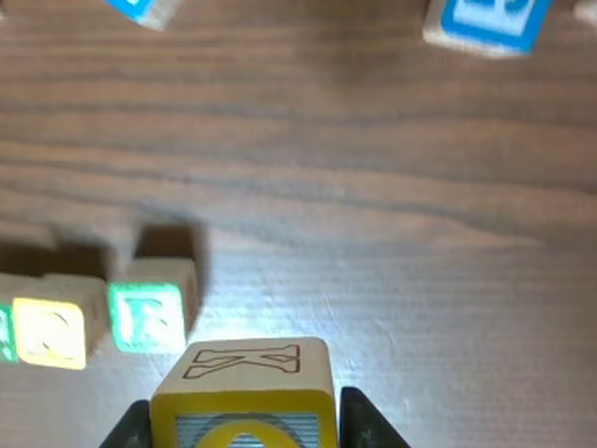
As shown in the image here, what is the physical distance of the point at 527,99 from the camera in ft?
0.700

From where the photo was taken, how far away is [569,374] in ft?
0.793

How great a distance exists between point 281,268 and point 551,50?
13.2 cm

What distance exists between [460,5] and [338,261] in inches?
4.20

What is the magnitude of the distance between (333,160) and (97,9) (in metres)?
0.113

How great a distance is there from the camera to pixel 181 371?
9.1 cm

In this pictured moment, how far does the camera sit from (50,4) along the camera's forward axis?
0.207 metres

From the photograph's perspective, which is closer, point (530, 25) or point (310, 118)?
point (530, 25)

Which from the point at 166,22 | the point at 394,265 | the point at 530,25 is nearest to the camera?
the point at 530,25

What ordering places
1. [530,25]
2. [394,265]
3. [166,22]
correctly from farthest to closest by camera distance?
[394,265] > [166,22] > [530,25]

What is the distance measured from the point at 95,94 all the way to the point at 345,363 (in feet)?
0.527

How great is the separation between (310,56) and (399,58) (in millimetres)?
33

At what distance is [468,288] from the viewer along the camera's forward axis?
0.233m

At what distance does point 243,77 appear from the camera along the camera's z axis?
21.3 cm

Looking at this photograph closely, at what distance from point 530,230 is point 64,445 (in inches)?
9.65

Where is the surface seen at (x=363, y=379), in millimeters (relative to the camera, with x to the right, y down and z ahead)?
(29, 71, 246)

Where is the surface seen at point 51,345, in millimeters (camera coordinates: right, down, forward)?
(-105, 51, 213)

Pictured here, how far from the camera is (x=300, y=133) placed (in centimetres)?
21.8

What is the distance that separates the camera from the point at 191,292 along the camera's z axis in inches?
8.85

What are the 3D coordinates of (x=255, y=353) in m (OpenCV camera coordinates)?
(-0.008, 0.025, 0.100)

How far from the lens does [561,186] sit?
0.726 feet

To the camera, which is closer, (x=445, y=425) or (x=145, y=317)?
(x=145, y=317)

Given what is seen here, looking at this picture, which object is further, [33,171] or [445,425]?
[445,425]
